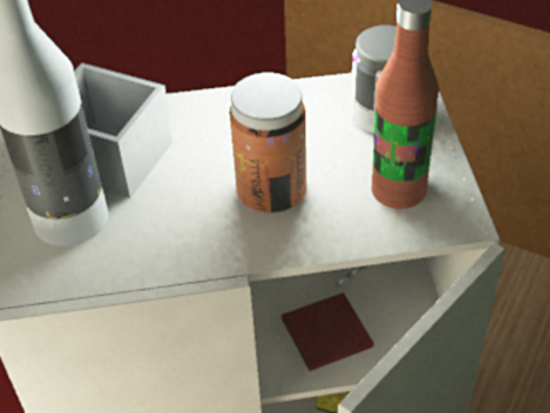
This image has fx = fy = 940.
* **est. distance pixel (344,244) to the tile seen at (326,331):** 8.9 in
* **more distant: the bottle seen at (406,110) or the tile seen at (326,331):** The tile
* **camera-nearest of pixel (546,402) and pixel (355,124):** Pixel (355,124)
* **depth at pixel (344,244):** 37.1 in
* **pixel (366,291) depth value:** 46.9 in
* **camera range to pixel (124,196):** 39.4 in
* **more remote of pixel (261,251) and pixel (358,326):** Pixel (358,326)
* **the bottle seen at (406,110) to pixel (355,124) straight line:** 7.6 in
